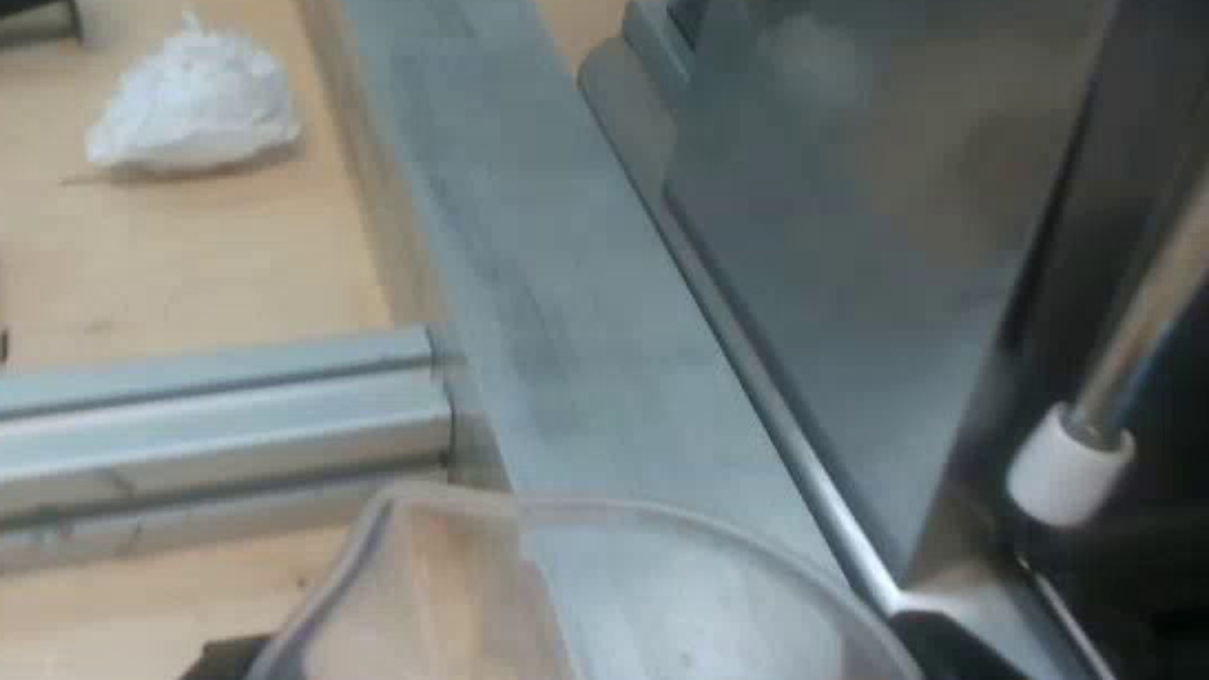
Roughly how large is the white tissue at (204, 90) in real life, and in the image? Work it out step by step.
Actual size ≈ 4.6 cm
Endpoints: (116, 90), (288, 90)
Apparent size = 288 − 116 = 172 px
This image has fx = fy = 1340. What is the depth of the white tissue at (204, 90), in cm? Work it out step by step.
Depth = focal length × actual size ÷ apparent size = 1340 × 4.6 ÷ 172 = 35.8 cm
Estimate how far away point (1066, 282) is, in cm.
18.9
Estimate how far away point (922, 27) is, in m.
0.204
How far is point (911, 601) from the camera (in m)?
0.222
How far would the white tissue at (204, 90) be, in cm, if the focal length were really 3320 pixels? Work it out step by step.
Depth = focal length × actual size ÷ apparent size = 3320 × 4.6 ÷ 172 = 88.8 cm
